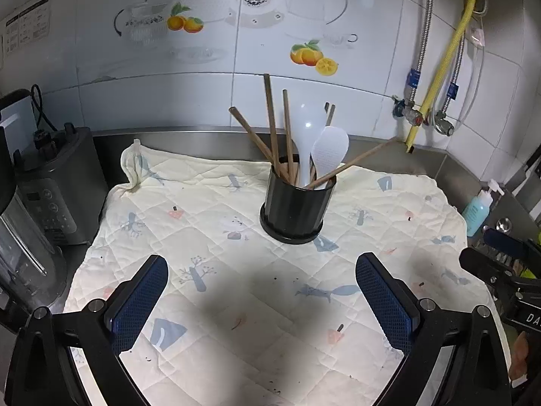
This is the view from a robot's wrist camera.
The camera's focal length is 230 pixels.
Input: Roughly how long would you say the white spoon at column 330, row 148 is?
Output: Around 8.1 cm long.
Input: Please tell me the depth of the white spoon at column 330, row 148 as seen from the camera.
Output: The depth is 34.7 cm.
